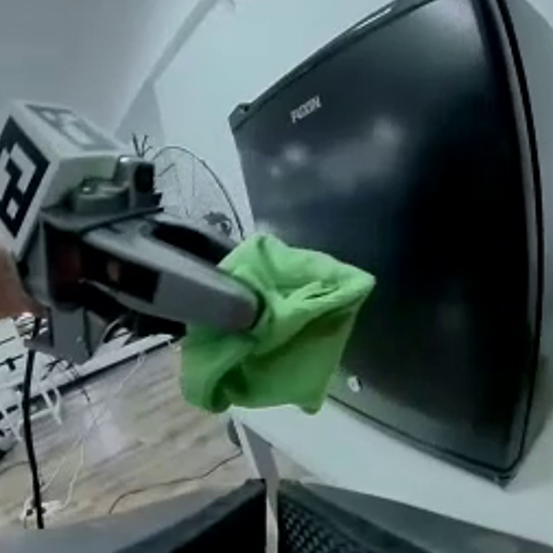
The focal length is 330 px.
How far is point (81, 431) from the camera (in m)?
2.054
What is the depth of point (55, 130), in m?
0.146
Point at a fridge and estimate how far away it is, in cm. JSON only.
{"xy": [446, 191], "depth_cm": 24.3}
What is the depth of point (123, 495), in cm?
143.6
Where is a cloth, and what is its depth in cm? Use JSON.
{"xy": [283, 333], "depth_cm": 16.9}
